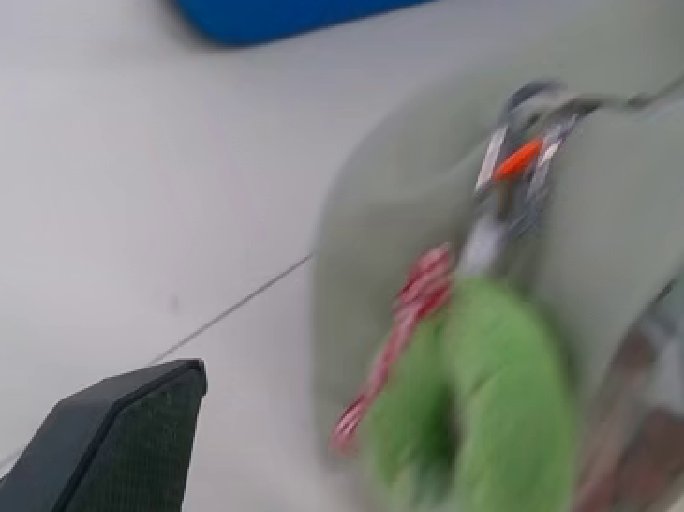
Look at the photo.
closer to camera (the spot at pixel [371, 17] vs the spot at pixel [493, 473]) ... the spot at pixel [493, 473]
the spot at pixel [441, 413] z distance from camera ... 15.2 cm
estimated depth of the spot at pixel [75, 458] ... 6.9 cm
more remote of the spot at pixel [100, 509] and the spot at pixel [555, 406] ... the spot at pixel [555, 406]
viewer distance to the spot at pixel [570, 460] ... 13.7 cm
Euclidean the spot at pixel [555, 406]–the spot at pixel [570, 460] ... 1.2 cm
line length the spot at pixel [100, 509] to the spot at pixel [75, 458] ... 0.5 cm
